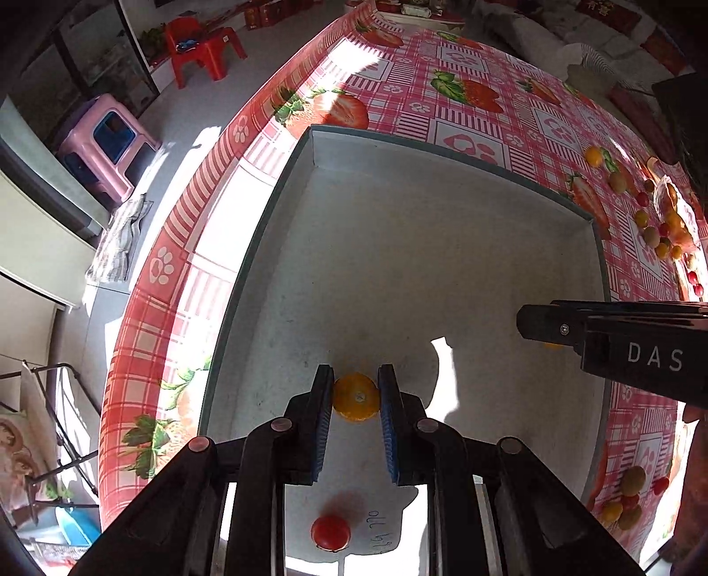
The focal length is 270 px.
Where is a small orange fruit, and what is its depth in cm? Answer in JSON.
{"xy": [356, 398], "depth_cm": 10.9}
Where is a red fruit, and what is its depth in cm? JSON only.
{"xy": [331, 531], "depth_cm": 9.5}
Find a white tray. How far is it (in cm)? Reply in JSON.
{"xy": [443, 151], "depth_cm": 14.1}
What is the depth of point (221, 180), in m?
0.131
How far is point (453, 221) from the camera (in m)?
0.160
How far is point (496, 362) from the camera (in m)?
0.135
